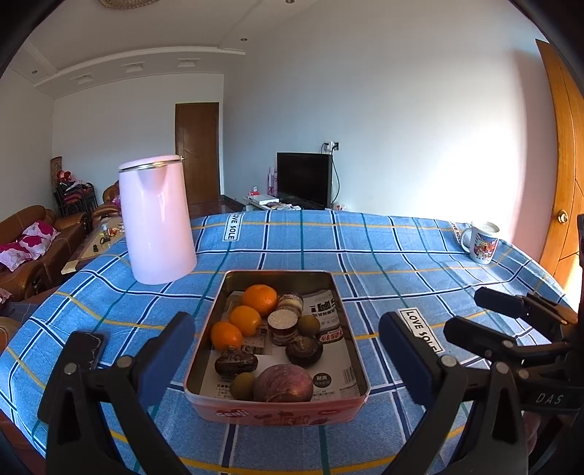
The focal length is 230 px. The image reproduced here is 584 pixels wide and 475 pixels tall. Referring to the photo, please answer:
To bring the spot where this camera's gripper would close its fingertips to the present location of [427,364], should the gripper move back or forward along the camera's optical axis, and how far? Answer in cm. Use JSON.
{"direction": "back", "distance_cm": 6.8}

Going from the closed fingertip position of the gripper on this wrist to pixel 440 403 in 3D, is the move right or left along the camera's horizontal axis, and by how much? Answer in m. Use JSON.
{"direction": "right", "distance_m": 0.047}

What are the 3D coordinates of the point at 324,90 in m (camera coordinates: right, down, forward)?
(0.350, -1.430, 1.615)

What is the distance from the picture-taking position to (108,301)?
276 mm

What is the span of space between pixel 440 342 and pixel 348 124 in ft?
5.776

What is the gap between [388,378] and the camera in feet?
0.624

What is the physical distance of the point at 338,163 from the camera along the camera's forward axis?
1.744m

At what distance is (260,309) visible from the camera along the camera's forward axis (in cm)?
27.0

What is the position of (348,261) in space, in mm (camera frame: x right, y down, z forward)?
(126, 24, 436)

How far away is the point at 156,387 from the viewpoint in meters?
0.062

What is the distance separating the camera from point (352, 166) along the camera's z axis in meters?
1.642

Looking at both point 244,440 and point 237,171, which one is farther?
point 237,171

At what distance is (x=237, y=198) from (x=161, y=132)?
1964mm

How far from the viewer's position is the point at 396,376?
0.623 feet

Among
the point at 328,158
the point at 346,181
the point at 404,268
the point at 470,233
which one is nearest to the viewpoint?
the point at 404,268

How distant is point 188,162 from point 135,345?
435.3 cm

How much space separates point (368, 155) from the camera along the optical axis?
1482 millimetres

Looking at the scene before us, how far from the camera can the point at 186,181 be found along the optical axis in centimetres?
389.7

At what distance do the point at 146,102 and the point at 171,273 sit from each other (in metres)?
4.295

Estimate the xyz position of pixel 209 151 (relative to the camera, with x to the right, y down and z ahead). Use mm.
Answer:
(-1516, -1948, 3947)

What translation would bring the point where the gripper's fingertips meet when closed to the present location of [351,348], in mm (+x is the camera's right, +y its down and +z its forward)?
(67, 65, 74)

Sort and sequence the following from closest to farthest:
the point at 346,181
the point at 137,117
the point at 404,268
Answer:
the point at 404,268 → the point at 346,181 → the point at 137,117

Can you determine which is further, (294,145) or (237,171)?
(237,171)

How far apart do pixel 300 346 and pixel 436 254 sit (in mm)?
443

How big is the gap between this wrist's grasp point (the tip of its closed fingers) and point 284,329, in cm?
11.3

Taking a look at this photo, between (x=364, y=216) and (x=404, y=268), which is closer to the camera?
(x=404, y=268)

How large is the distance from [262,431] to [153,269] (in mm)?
311
